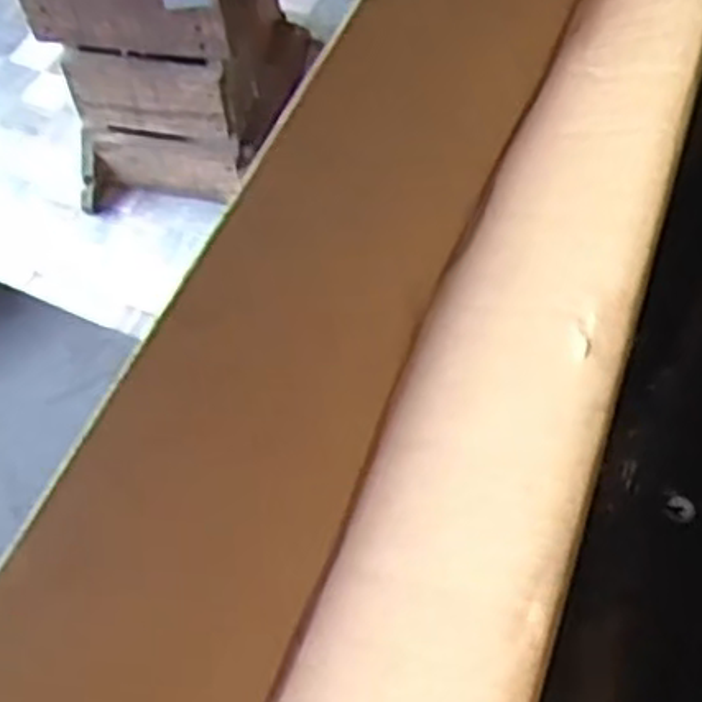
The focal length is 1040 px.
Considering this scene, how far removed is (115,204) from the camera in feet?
4.694

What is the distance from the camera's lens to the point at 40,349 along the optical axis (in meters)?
1.349

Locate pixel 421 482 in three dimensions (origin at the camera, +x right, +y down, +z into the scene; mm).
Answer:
(31, 57, 449)

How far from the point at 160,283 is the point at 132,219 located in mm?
107

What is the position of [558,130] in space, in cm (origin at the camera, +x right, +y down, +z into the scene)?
(11.5, -12.2, 56.6)

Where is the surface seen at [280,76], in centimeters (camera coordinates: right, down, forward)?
(-10.1, -39.1, 146.8)

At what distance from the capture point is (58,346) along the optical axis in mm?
1356

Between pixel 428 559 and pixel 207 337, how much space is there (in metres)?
0.128

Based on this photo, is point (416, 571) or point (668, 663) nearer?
point (416, 571)

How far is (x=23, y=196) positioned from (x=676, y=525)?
106.9 centimetres

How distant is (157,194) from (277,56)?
0.256m

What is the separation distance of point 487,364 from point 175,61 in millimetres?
861

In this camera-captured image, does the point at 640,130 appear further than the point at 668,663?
No

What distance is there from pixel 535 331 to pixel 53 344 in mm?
993

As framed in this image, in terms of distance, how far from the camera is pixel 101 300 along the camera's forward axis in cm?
138.6

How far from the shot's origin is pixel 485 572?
41.7cm

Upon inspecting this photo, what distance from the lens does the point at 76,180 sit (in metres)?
1.438

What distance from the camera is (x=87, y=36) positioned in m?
1.205

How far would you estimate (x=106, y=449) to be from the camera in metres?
0.395

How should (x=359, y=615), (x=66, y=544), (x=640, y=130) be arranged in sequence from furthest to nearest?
(x=640, y=130)
(x=359, y=615)
(x=66, y=544)

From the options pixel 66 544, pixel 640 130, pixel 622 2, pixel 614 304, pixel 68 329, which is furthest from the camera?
pixel 68 329

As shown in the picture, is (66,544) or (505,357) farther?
(505,357)

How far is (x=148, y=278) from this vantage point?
4.564 feet
